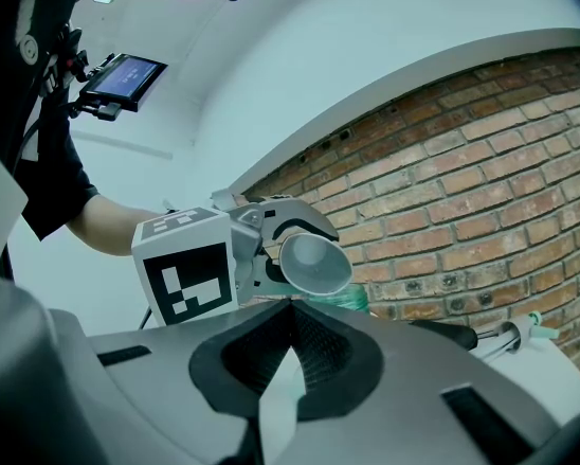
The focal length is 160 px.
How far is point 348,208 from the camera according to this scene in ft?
1.546

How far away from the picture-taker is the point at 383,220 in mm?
398

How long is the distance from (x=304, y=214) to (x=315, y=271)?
0.069 metres

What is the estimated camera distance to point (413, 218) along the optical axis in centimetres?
34.5

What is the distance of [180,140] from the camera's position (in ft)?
4.214

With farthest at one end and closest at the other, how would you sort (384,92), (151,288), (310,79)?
(310,79), (384,92), (151,288)

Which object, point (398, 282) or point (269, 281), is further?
point (398, 282)

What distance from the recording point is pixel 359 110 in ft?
1.217

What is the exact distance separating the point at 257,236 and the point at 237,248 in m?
0.020

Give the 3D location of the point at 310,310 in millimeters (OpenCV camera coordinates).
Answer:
(12, 48, 92)

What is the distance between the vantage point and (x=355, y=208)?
1.504 feet

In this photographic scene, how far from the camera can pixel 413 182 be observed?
344 mm

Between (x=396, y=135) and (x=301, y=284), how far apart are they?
49.4 centimetres

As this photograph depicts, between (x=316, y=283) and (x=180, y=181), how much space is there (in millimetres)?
1606

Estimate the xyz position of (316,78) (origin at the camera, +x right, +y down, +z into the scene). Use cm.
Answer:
(8.8, -50.7, 38.9)

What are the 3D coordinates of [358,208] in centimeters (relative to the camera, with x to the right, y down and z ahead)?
(20.5, -7.1, 45.0)

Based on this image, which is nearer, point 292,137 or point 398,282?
point 398,282

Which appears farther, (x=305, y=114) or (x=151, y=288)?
(x=305, y=114)

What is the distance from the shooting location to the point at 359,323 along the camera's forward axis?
0.073 meters

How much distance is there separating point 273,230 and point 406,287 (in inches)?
15.64

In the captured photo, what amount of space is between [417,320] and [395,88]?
60.8 centimetres

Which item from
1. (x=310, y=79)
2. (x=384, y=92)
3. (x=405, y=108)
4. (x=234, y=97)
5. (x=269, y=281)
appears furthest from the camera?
(x=234, y=97)

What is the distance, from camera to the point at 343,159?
0.484 metres
